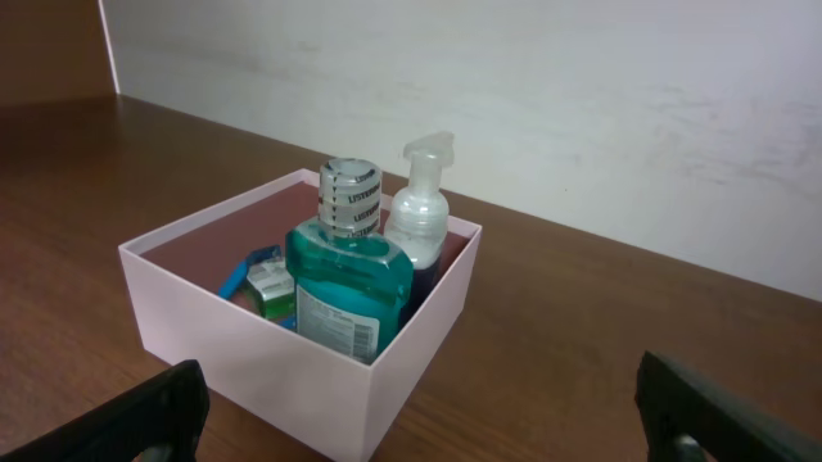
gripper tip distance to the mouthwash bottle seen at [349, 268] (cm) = 13.0
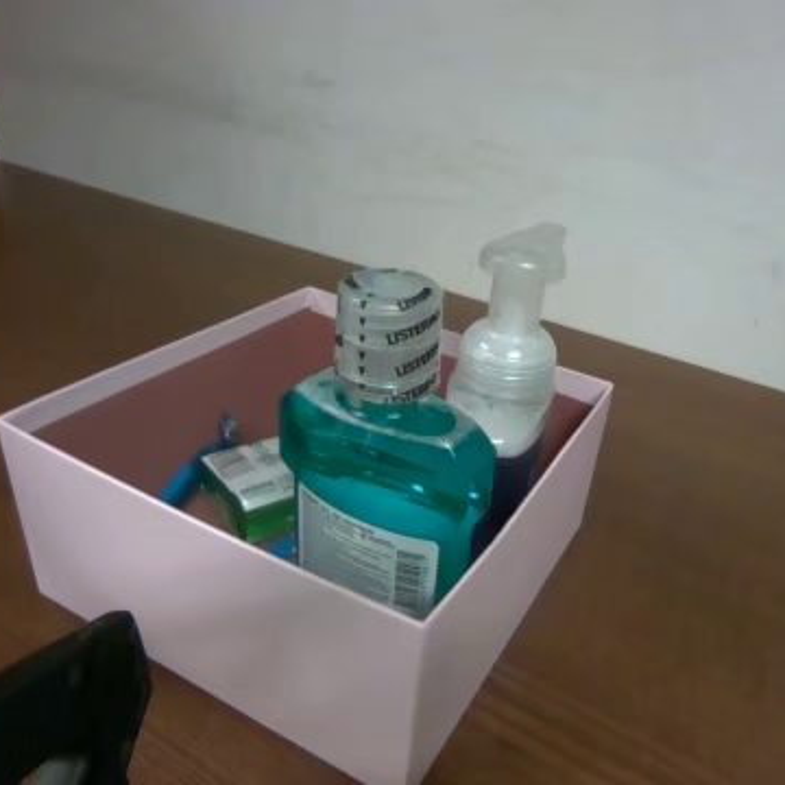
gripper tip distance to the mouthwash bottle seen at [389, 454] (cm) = 12.9
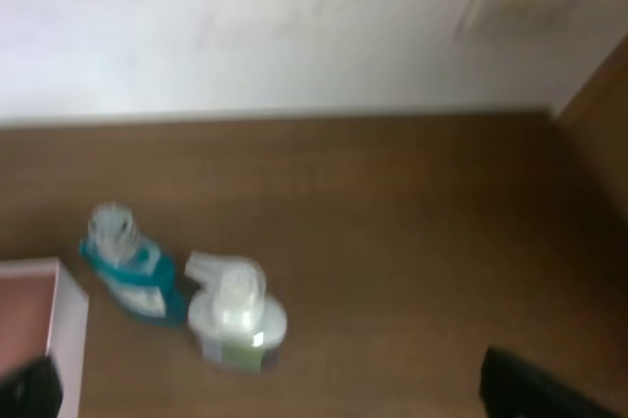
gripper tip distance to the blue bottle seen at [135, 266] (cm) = 24.0
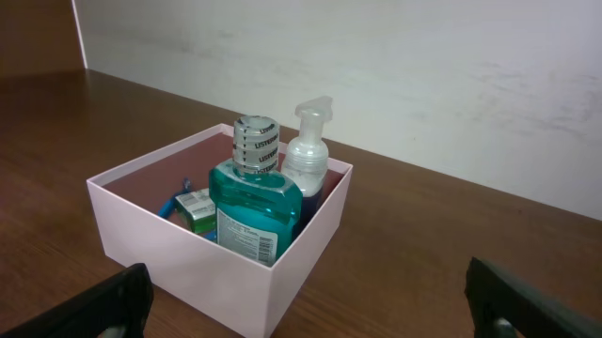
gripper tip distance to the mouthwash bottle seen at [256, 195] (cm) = 12.9
